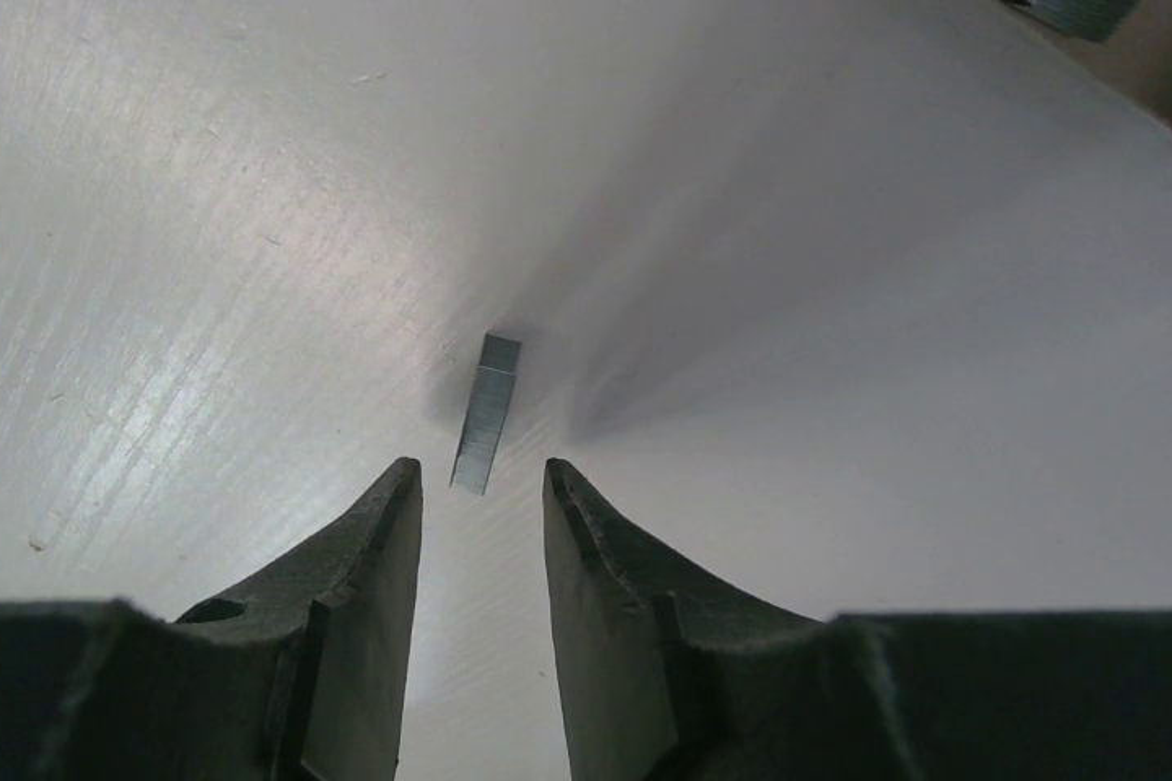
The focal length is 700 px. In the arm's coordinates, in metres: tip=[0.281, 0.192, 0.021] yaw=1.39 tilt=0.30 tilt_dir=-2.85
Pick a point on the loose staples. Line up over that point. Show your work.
Loose staples: at (487, 409)
Spot straight below the gripper: (484, 454)
Error right in the picture ≈ 0.001 m
Error up in the picture ≈ 0.011 m
Picture right, in the arm's axes = (cos(yaw), sin(yaw)) = (cos(1.39), sin(1.39)) = (0.180, 0.984)
Picture up, in the arm's axes = (-sin(yaw), cos(yaw)) = (-0.984, 0.180)
Move = error right × picture right + error up × picture up = 0.001 × (0.180, 0.984) + 0.011 × (-0.984, 0.180) = (-0.011, 0.003) m
Goal = tip + move = (0.281, 0.192) + (-0.011, 0.003) = (0.270, 0.195) m
Distance to move = √((-0.011)² + 0.003²) = 0.011 m
Lined up already (within 0.02 m)? 0.011 < 0.02, so yes
